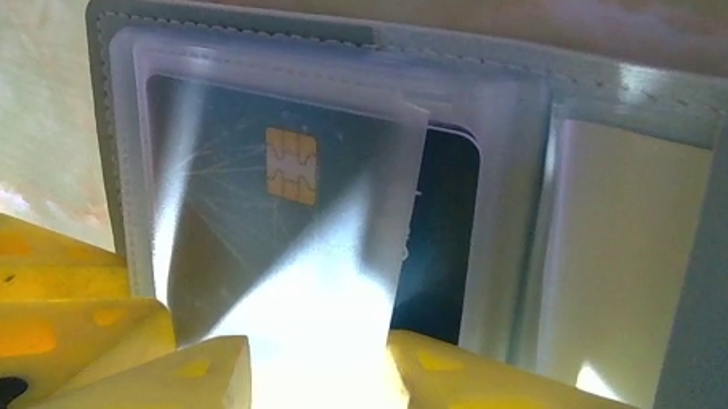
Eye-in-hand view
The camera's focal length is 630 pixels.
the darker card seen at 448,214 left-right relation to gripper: right
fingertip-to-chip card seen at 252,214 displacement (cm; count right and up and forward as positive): (-1.0, +1.8, +1.3)
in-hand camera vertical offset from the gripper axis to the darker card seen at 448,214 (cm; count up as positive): +2.7
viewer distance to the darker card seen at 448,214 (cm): 8.0
